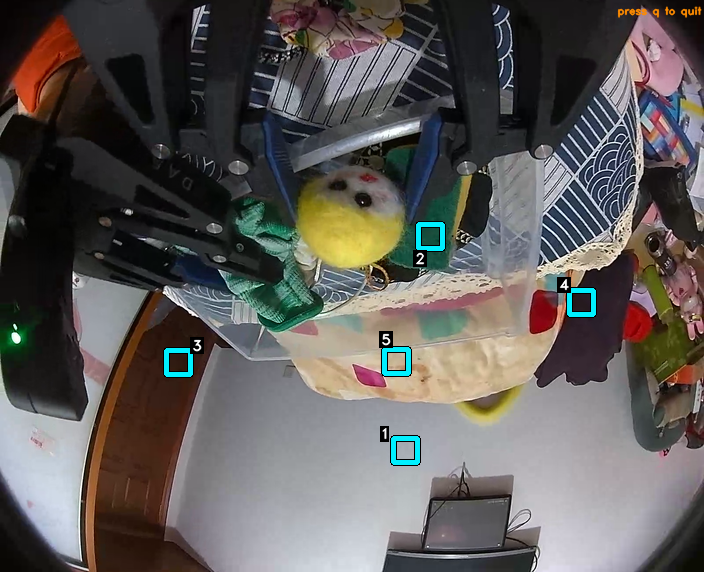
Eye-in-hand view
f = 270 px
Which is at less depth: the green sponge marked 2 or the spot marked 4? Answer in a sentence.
Looking at the green sponge marked 2 and the spot marked 4, the camera sits closer to the green sponge marked 2.

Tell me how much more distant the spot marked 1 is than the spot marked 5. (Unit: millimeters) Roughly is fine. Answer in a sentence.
The depth of the spot marked 1 exceeds that of the spot marked 5 by 627 millimetres.

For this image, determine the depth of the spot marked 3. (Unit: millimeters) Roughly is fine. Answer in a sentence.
The distance from the camera to the spot marked 3 comes out to 1801 millimetres.

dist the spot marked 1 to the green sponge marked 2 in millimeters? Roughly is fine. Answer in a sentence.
Between the spot marked 1 and the green sponge marked 2, the distance is 1425 millimetres.

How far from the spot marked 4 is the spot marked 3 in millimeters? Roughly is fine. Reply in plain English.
Straight-line distance, the spot marked 3 to the spot marked 4: 2402 millimetres.

